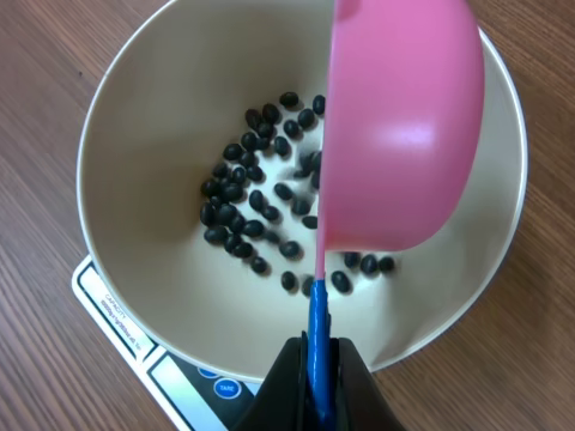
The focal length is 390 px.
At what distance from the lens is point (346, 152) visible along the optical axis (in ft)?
0.29

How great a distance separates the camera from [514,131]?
5.07 inches

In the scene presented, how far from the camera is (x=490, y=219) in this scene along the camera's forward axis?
0.445 feet

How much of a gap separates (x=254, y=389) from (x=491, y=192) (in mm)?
154

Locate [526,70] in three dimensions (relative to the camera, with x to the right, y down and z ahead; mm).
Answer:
(151, -92, 232)

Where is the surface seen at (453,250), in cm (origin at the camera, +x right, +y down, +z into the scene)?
(6.8, 1.5, 15.4)

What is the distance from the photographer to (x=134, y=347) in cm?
23.1

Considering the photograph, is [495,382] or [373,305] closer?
[373,305]

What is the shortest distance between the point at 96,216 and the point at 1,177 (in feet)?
0.63

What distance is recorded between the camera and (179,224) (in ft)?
0.65

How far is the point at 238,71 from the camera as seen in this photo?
7.82 inches

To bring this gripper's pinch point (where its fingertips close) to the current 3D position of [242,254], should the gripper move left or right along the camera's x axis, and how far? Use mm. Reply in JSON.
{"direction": "left", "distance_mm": 30}

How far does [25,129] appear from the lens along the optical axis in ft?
0.98

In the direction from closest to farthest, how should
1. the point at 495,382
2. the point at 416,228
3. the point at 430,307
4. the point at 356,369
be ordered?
the point at 356,369 → the point at 416,228 → the point at 430,307 → the point at 495,382

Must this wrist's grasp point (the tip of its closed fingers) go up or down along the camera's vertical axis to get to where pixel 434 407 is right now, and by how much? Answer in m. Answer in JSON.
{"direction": "down", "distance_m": 0.071}

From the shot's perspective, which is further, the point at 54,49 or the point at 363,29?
the point at 54,49

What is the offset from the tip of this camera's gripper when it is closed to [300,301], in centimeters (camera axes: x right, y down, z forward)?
(-0.1, 0.7, 9.6)

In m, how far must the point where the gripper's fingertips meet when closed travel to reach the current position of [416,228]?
0.04

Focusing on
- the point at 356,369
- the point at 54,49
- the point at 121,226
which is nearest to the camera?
the point at 356,369

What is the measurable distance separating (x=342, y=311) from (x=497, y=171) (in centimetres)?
9.0

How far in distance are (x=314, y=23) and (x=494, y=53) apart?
0.272 feet

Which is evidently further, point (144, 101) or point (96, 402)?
point (96, 402)

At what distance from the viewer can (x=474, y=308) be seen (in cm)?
21.2

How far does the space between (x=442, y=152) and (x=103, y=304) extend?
0.22 m

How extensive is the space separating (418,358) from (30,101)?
12.78 inches

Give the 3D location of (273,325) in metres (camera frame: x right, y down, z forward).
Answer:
(-0.005, 0.048, 0.170)

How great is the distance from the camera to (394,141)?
8.5 centimetres
